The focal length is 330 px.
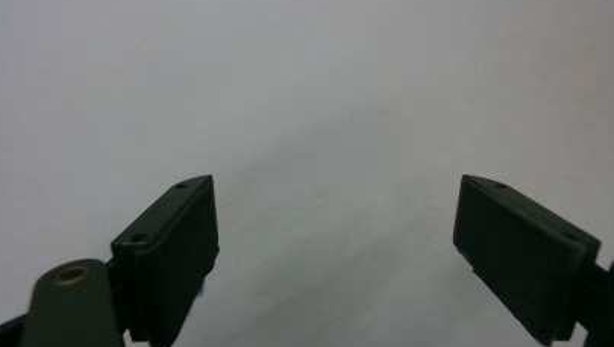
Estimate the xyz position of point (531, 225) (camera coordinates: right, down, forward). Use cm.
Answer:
(4.9, 1.1, 7.0)

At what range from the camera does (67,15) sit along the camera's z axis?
9.10 inches

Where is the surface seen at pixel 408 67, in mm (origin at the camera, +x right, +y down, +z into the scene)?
(58, -61, 187)

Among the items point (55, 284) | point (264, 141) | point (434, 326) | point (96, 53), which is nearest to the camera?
point (55, 284)

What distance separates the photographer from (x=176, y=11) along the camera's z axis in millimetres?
223

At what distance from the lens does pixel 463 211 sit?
0.306 feet

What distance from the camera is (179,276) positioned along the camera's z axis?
0.073 metres

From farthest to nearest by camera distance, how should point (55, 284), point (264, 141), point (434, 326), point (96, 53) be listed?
point (96, 53)
point (264, 141)
point (434, 326)
point (55, 284)

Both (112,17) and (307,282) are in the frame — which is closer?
(307,282)

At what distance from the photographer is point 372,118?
17.0 centimetres

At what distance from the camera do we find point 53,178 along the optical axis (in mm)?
165

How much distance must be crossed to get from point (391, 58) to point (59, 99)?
19.5cm

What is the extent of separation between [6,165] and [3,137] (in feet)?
0.071

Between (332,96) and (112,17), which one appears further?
(112,17)

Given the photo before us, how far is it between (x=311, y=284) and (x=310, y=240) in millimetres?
18

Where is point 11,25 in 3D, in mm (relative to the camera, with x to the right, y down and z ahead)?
(-206, -104, 231)

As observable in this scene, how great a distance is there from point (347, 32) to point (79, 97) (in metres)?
0.165

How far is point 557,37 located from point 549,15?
0.068ft

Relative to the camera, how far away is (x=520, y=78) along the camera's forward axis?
177 mm

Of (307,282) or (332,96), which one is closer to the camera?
(307,282)

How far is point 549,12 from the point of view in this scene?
0.665ft

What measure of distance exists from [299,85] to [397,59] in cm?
6.0

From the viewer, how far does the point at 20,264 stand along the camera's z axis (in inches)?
5.68
